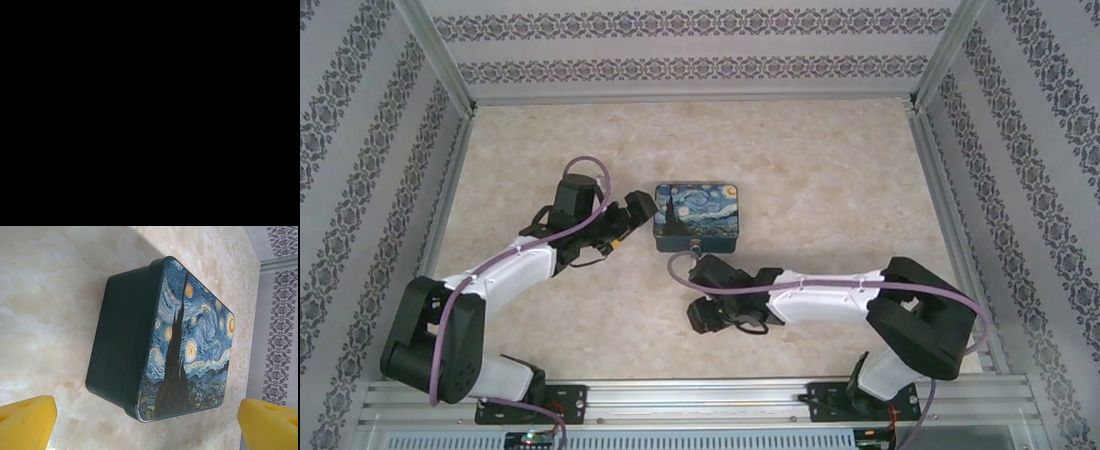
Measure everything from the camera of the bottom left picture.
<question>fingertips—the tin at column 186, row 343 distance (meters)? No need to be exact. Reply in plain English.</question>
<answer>That's about 0.09 m.</answer>
